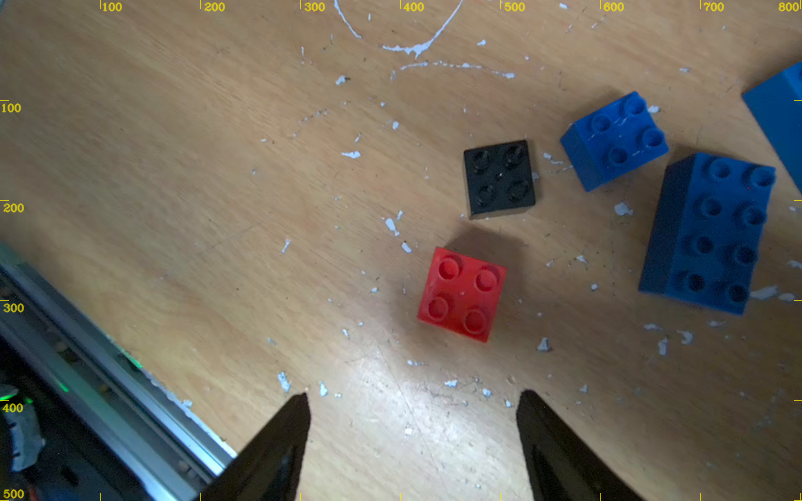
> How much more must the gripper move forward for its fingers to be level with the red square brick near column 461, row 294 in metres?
0.037 m
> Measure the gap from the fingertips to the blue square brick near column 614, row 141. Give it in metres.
0.144 m
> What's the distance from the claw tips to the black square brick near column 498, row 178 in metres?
0.104 m
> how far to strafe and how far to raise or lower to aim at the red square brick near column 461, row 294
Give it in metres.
Right by 0.023 m, up by 0.018 m
